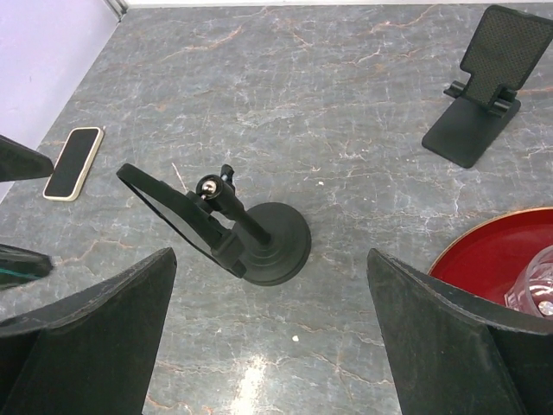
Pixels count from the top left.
depth reading for the point at (x=80, y=128) ... 25.9 inches
distance from the point at (x=80, y=128) to the point at (x=320, y=20) ... 19.6 inches
depth at the point at (x=272, y=395) ... 14.8 inches
measured distance the point at (x=509, y=186) to the point at (x=272, y=395) ... 14.3 inches
the point at (x=320, y=20) depth (from camera) ... 23.4 inches
measured depth of the point at (x=448, y=403) ... 3.2 inches
